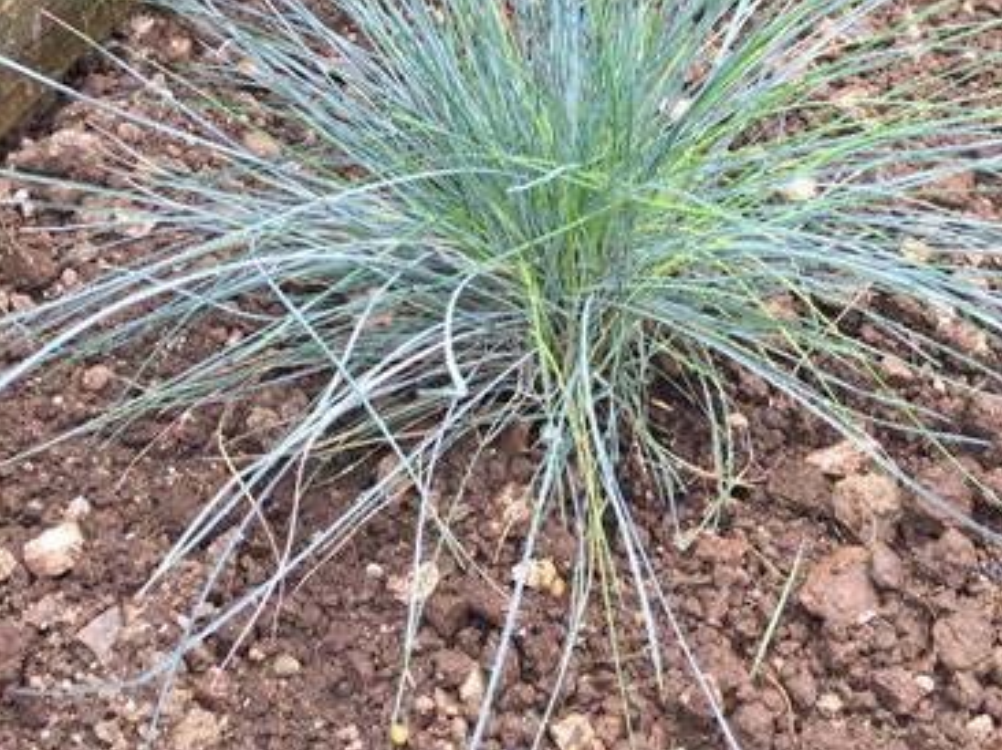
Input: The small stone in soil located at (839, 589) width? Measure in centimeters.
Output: 3.6 centimeters.
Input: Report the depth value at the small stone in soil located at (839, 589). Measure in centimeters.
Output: 98.4 centimeters.
